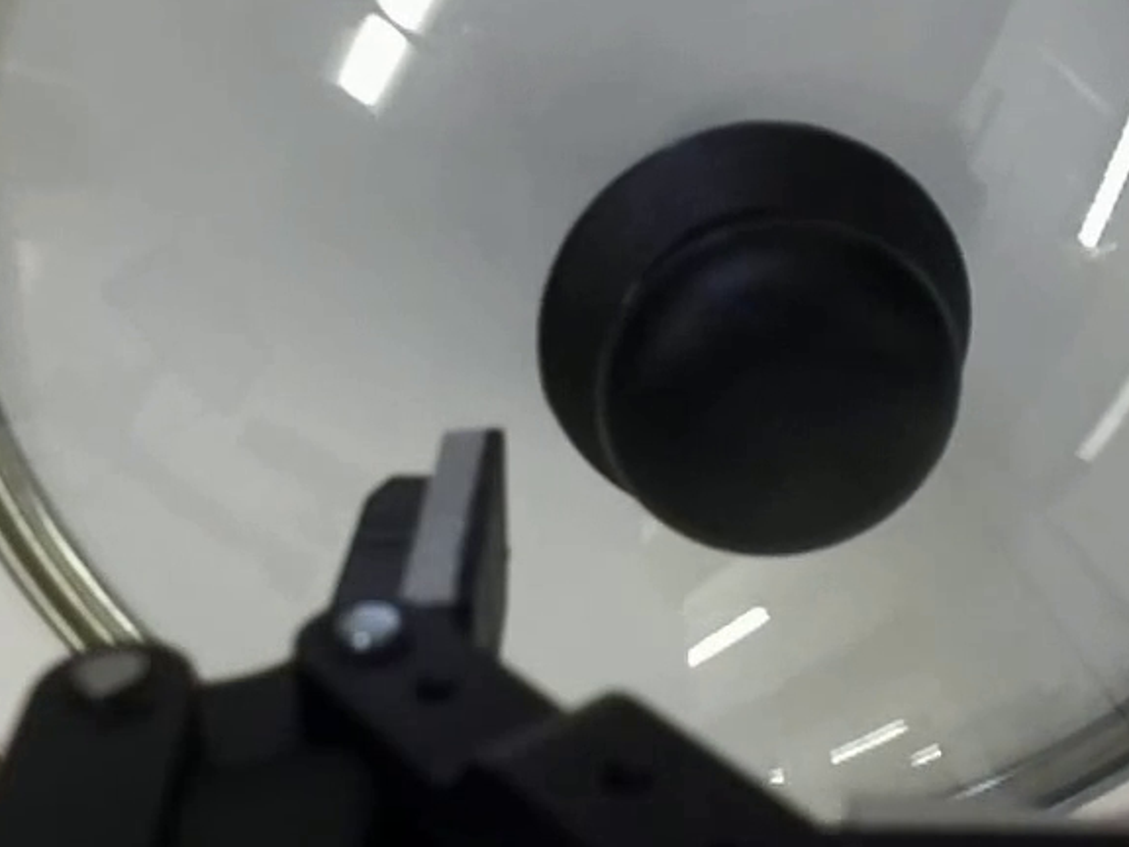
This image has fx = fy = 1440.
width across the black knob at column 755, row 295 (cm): 5.8
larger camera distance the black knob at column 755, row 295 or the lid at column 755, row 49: lid
